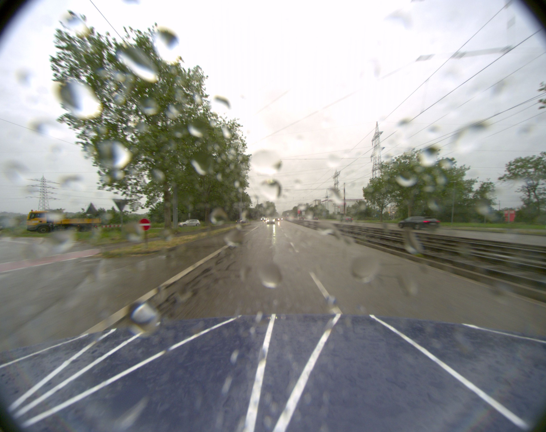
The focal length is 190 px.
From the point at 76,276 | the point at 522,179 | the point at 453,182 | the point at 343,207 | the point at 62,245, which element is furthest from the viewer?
the point at 343,207

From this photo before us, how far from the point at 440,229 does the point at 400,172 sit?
19957mm

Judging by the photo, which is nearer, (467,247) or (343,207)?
(467,247)

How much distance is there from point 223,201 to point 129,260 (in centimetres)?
2072

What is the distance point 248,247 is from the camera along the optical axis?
1052 centimetres

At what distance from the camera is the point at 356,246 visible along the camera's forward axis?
10.0m

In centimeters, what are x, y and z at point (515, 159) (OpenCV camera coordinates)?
(4788, -1150, 3796)

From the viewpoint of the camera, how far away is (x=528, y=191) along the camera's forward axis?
119ft

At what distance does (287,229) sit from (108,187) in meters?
17.5

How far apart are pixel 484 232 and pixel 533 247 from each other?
1153 cm

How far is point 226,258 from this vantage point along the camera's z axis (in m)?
7.72

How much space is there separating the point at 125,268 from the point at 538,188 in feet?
212

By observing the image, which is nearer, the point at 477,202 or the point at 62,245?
the point at 62,245

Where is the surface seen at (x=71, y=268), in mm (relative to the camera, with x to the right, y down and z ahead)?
(-7163, 1790, 6779)

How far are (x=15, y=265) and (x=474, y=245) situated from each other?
21623mm

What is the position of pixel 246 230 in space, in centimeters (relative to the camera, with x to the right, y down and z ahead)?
(-342, 149, 2341)

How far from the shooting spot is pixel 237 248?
10.3m

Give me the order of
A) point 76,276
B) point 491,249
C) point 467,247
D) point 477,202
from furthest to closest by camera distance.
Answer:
1. point 477,202
2. point 467,247
3. point 491,249
4. point 76,276

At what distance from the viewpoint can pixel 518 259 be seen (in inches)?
290

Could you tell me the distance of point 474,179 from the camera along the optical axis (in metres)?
46.2

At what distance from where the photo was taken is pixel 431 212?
49442mm

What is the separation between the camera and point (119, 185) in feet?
49.2

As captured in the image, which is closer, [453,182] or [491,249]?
[491,249]
